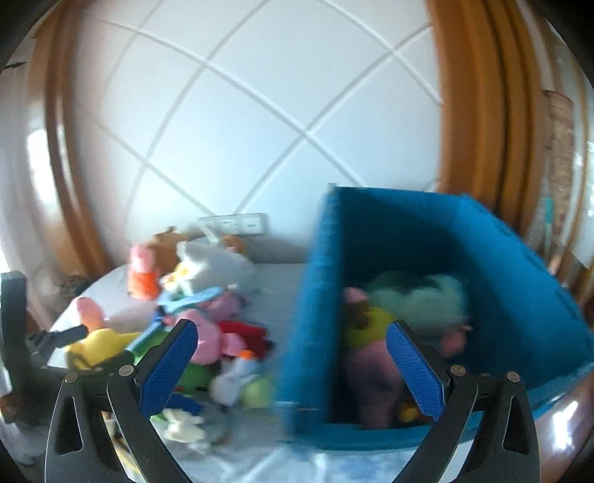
[request] Is pixel (390,232) at less than 30 cm from the camera? Answer yes or no.
[reply] no
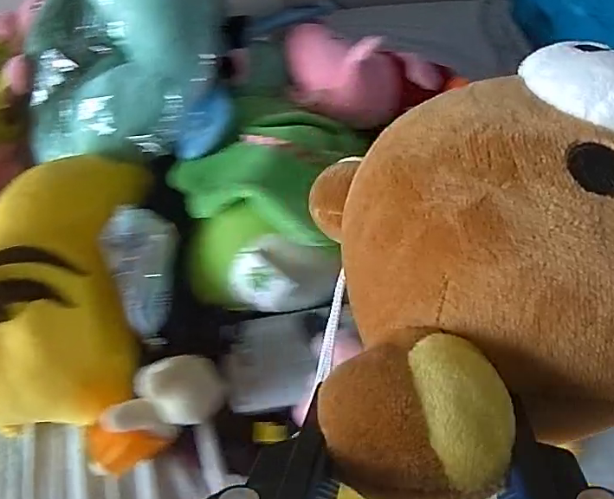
[request] Is pixel (352,130) at less than 100 cm from the camera? Answer yes or no.
[reply] yes
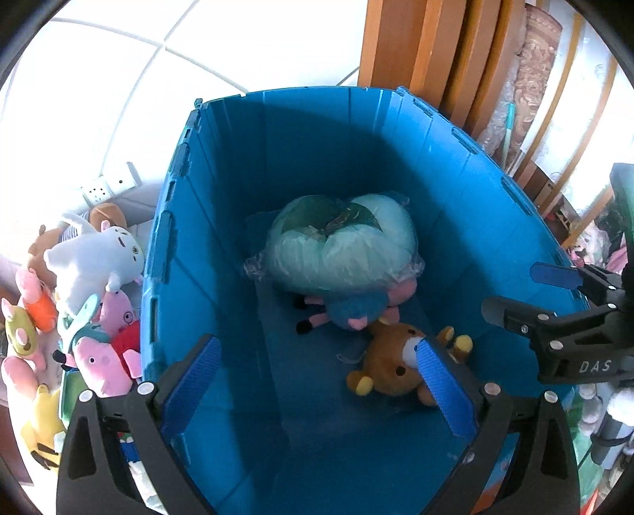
[request] Is pixel (353,123) at less than 23 cm from the camera? Answer yes or no.
[reply] no
